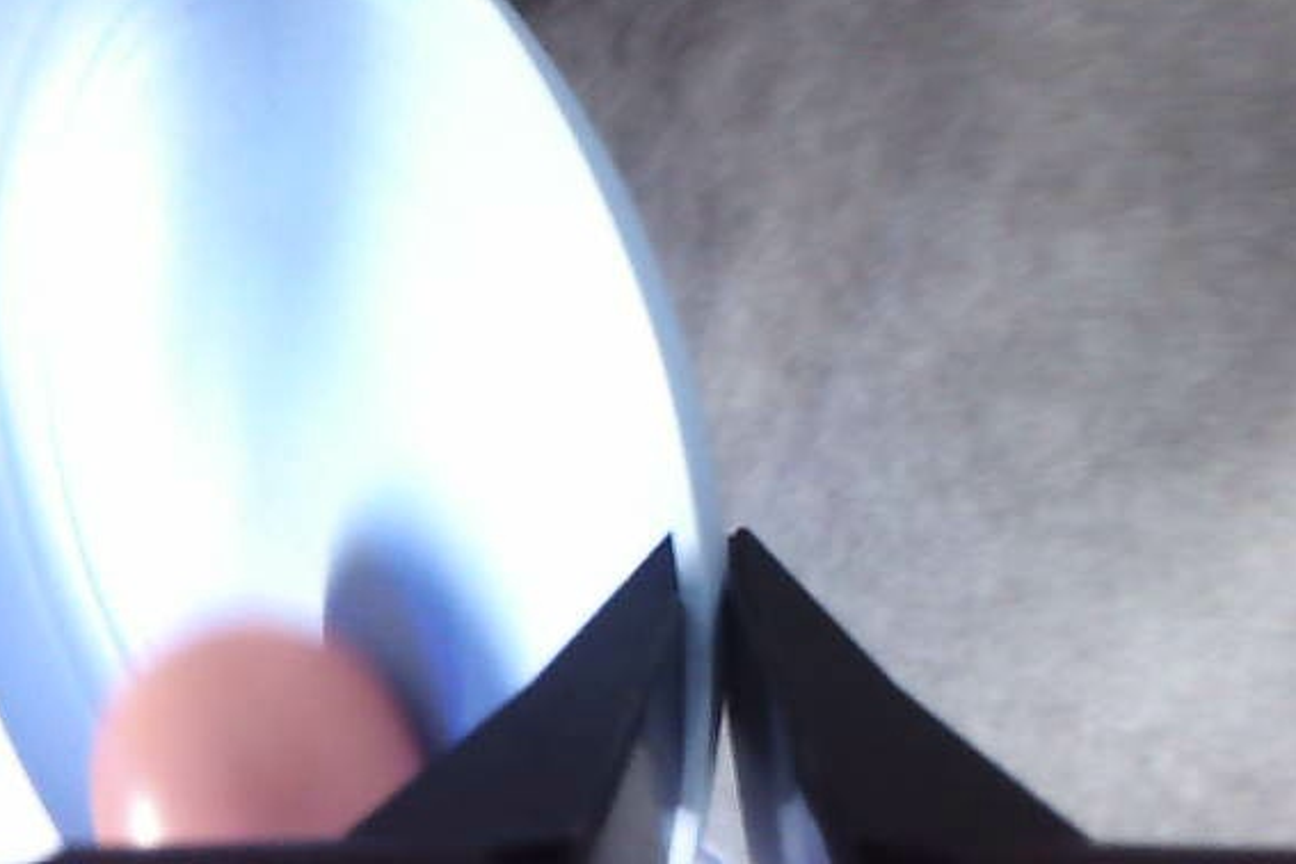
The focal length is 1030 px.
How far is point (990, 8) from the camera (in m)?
0.207
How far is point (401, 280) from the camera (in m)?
0.157
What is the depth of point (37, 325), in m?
0.206
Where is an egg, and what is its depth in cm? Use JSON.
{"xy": [261, 732], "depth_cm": 16.3}
